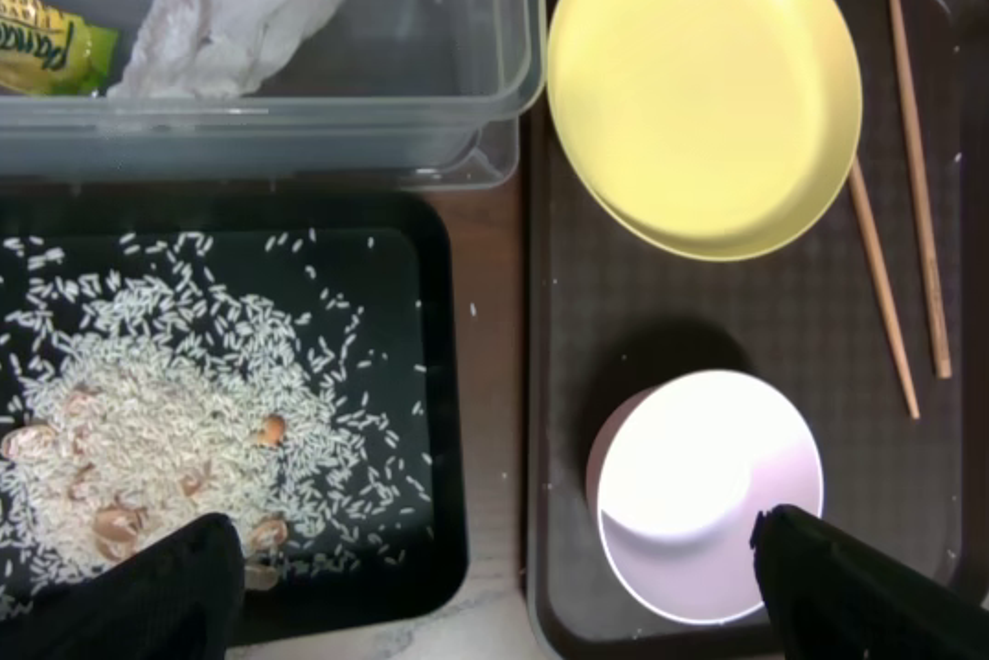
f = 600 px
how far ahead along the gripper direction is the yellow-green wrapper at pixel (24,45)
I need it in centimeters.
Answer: 20.0
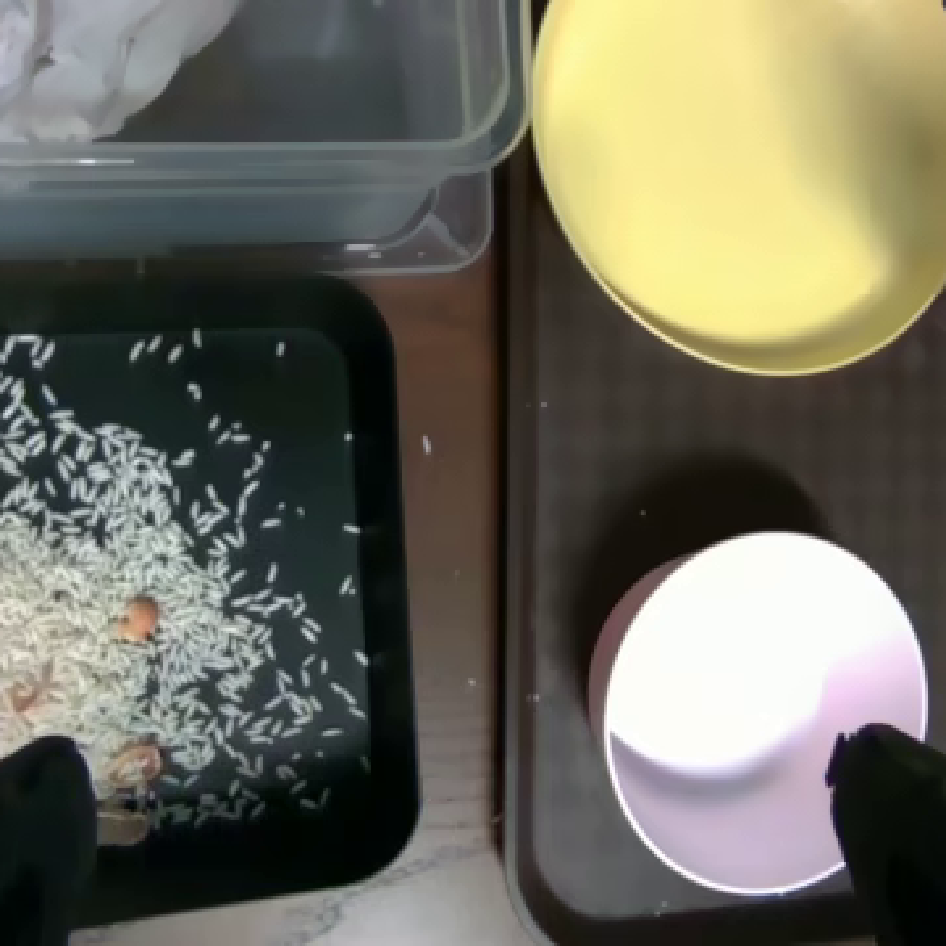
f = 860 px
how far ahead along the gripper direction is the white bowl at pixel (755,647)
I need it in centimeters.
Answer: 19.2
